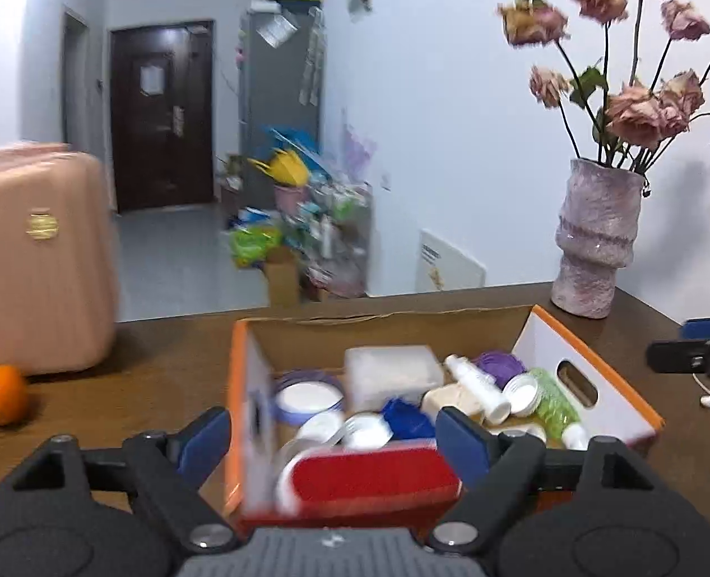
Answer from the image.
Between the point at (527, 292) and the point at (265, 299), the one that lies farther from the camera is the point at (265, 299).
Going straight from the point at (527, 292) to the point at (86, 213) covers 661 mm.
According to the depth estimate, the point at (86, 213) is 352 mm from the camera.
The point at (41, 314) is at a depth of 342 mm.
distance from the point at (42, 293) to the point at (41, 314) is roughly 24 mm
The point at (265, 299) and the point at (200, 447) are 2317 mm apart.
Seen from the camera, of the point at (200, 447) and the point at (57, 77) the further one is the point at (57, 77).
